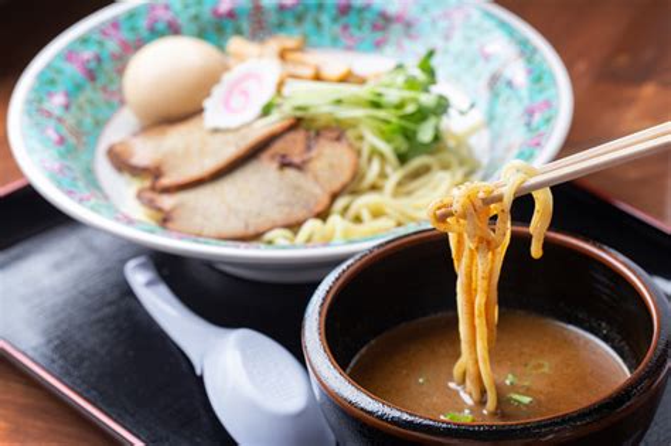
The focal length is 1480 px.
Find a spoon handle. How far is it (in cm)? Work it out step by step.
Location: (171, 312)
Edges: (128, 261), (205, 351)
Apparent size = √((205 − 128)² + (351 − 261)²) = 118 px
Actual size ≈ 4.9 cm
Depth = focal length × actual size ÷ apparent size = 1480 × 4.9 ÷ 118 = 61.5 cm
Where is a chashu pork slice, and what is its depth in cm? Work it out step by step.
Location: (264, 189)
Edges: (162, 223), (354, 157)
Apparent size = √((354 − 162)² + (223 − 157)²) = 203 px
Actual size ≈ 9.5 cm
Depth = focal length × actual size ÷ apparent size = 1480 × 9.5 ÷ 203 = 69.3 cm
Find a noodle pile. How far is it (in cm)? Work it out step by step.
Location: (483, 266)
Edges: (469, 394), (508, 164)
Apparent size = √((508 − 469)² + (394 − 164)²) = 233 px
Actual size ≈ 7.8 cm
Depth = focal length × actual size ÷ apparent size = 1480 × 7.8 ÷ 233 = 49.5 cm
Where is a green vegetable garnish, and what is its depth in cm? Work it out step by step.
Location: (374, 108)
Edges: (266, 104), (443, 113)
Apparent size = √((443 − 266)² + (113 − 104)²) = 177 px
Actual size ≈ 8.8 cm
Depth = focal length × actual size ÷ apparent size = 1480 × 8.8 ÷ 177 = 73.6 cm
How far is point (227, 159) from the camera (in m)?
0.706
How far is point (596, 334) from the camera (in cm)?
53.2
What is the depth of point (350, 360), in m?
0.532
